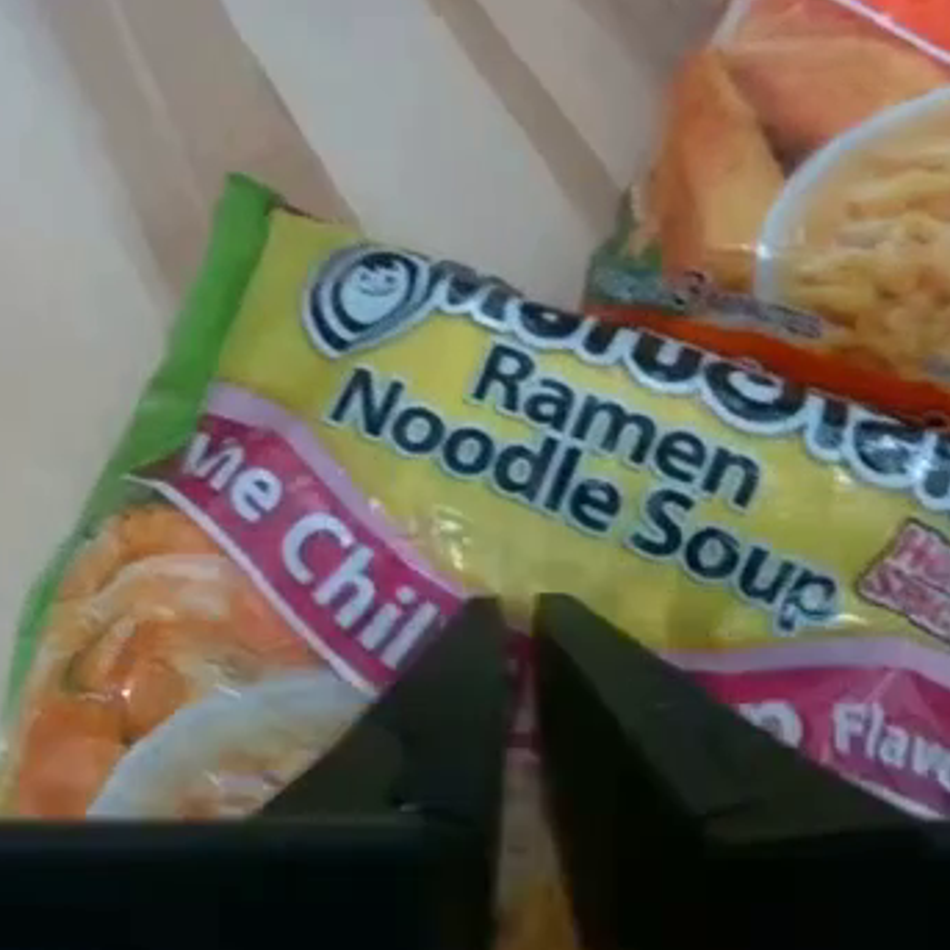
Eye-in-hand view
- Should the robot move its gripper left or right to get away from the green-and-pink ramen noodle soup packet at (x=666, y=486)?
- Left.
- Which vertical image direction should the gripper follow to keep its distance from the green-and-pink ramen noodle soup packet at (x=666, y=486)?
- Down.
